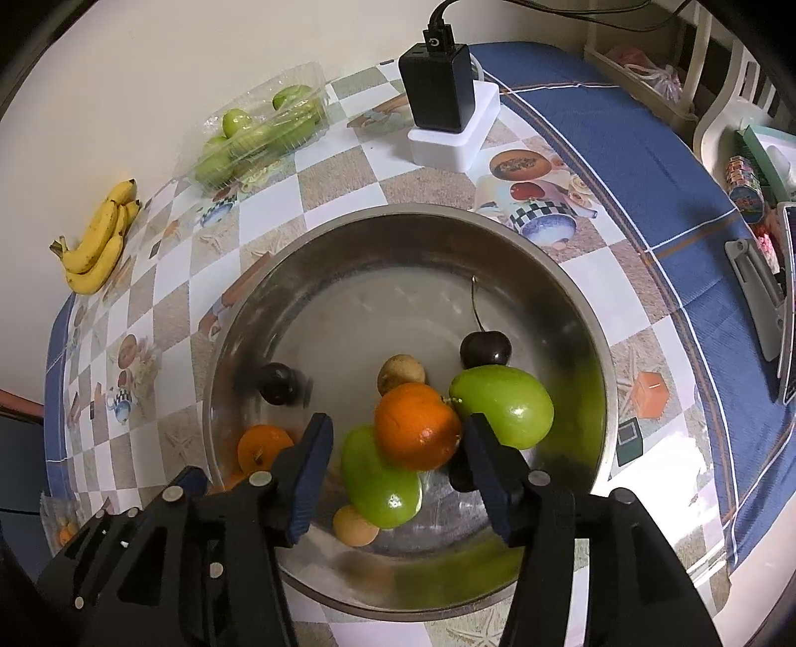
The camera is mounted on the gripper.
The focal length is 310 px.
Q: A list sorted from nearest to farthest from the camera puts the white block located at (454,148) before the bigger orange located at (418,426). Is that order correct or wrong? Answer in JSON.
A: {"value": "wrong"}
Q: Which of the bigger orange located at (418,426) or the white block located at (454,148) survives longer if the picture is cropped upward from its bottom? Answer in JSON.
A: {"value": "the white block"}
